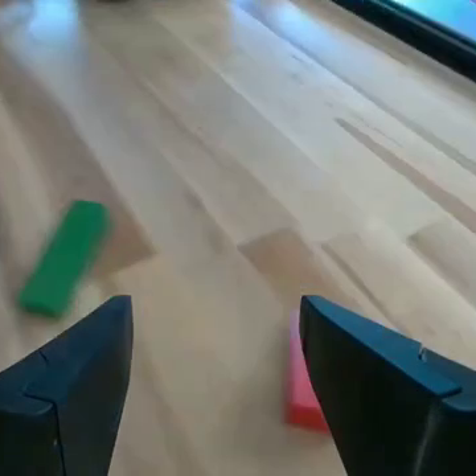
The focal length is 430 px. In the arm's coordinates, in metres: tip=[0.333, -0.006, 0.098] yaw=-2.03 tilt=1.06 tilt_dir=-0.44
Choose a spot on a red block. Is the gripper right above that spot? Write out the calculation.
Red block: pixel (303, 414)
Going straight down, the gripper lands at: (214, 435)
Gap right in the picture ~ 0.039 m
Gap up in the picture ~ 0.005 m
Picture right, in the arm's axes = (cos(yaw), sin(yaw)) = (cos(-2.03), sin(-2.03)) = (-0.443, -0.896)
Picture up, in the arm's axes = (-sin(yaw), cos(yaw)) = (0.896, -0.443)
Move = gap right * picture right + gap up * picture up = 0.039 * (-0.443, -0.896) + 0.005 * (0.896, -0.443) = (-0.013, -0.037) m
Goal = tip + move = (0.333, -0.006) + (-0.013, -0.037) = (0.320, -0.043) m
Distance to move = sqrt((-0.013)**2 + (-0.037)**2) = 0.039 m
Lined up (within 0.02 m)? 0.039 >= 0.02, so no
